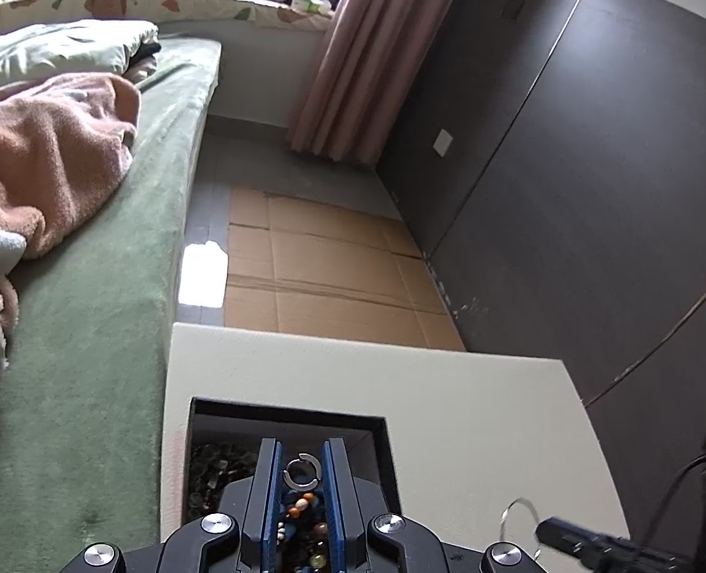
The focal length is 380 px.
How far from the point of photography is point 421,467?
0.252 meters

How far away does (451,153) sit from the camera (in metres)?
1.291

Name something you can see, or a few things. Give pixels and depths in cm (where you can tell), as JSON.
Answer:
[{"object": "jewelry box", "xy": [383, 452], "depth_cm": 18.6}, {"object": "small ring", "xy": [301, 473]}]

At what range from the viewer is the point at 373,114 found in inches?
61.04

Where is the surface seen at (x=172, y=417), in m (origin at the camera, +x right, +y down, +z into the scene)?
(-0.109, 0.078, 0.204)

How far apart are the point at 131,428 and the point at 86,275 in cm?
14.0

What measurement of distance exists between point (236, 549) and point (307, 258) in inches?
42.24

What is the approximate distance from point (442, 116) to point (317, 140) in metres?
0.524

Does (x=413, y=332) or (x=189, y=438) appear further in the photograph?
(x=413, y=332)

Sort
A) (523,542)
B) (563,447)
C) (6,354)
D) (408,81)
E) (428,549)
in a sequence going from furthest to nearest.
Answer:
1. (408,81)
2. (563,447)
3. (523,542)
4. (6,354)
5. (428,549)

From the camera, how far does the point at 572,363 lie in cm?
75.5

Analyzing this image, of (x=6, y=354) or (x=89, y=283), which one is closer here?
(x=6, y=354)

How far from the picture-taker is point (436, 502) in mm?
234

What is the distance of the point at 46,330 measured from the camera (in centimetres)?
20.2

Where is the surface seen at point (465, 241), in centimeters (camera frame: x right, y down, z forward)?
(35.6, -15.0, 117.8)

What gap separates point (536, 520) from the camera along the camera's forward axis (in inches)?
10.00

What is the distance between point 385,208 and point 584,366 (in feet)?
3.405

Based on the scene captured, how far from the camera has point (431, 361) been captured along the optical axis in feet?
1.100
